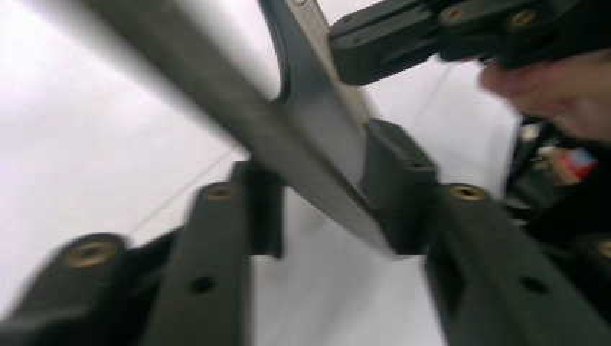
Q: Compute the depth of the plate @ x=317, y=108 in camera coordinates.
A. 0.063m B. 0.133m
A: B. 0.133m
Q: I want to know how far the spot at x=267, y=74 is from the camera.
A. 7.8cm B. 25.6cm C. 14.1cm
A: B. 25.6cm
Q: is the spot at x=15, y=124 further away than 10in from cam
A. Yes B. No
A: B. No
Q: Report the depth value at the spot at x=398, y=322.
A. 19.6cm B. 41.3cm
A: A. 19.6cm
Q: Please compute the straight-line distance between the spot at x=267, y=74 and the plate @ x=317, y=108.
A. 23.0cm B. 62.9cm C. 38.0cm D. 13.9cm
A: D. 13.9cm
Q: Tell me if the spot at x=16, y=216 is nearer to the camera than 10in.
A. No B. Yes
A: B. Yes
